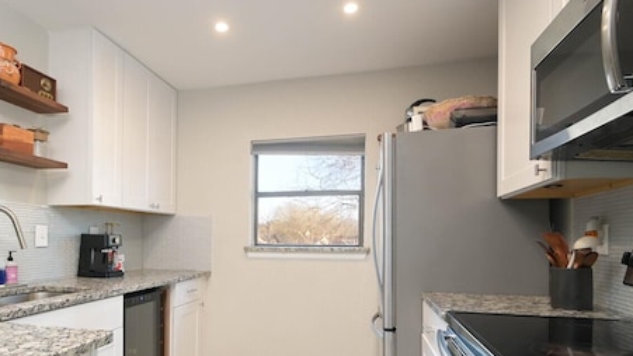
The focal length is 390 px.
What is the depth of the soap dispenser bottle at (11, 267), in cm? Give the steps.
Edges: (11, 250), (11, 284)
True size ~ 18.7 cm
Apparent size = 284 - 250 = 34 px
Depth = focal length * true size / apparent size = 390 * 18.7 / 34 = 214.5 cm
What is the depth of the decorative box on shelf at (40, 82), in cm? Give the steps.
Edges: (21, 63), (55, 101)
True size ~ 29.1 cm
Apparent size = sqrt((55 - 21)**2 + (101 - 63)**2) = 51 px
Depth = focal length * true size / apparent size = 390 * 29.1 / 51 = 222.5 cm
